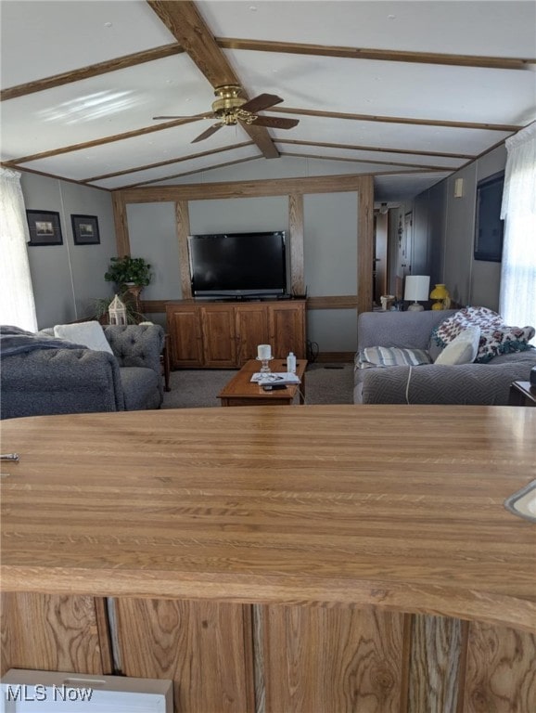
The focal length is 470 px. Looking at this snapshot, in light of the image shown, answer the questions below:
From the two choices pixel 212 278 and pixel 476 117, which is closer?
pixel 476 117

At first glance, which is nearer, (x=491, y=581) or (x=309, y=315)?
(x=491, y=581)

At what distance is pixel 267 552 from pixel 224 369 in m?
5.11

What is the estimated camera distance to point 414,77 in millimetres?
2764

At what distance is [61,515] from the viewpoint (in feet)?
2.68

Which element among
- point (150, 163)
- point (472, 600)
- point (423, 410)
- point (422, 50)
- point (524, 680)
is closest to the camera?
point (472, 600)

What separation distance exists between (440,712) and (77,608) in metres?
0.62

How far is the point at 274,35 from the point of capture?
245 centimetres

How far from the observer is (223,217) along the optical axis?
6.05 meters

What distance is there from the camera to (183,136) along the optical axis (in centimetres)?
439

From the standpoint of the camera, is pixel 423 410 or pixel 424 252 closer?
pixel 423 410

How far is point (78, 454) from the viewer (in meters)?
1.08

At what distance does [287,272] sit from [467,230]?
2.18m

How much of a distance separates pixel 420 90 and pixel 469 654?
3148 mm

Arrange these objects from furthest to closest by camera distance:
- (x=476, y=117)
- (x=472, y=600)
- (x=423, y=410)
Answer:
(x=476, y=117)
(x=423, y=410)
(x=472, y=600)

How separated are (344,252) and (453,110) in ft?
8.84

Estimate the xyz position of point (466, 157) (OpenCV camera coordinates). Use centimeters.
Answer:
(195, -195, 461)

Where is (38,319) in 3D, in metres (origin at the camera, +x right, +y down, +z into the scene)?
(-2.22, -0.35, 4.57)

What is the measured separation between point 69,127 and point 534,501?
3.92m

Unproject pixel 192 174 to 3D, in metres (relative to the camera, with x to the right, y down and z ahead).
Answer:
(-0.96, -2.31, 5.97)

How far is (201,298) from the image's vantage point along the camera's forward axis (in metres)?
5.96

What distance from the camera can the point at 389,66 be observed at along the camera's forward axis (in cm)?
264

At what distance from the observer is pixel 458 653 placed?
74 centimetres
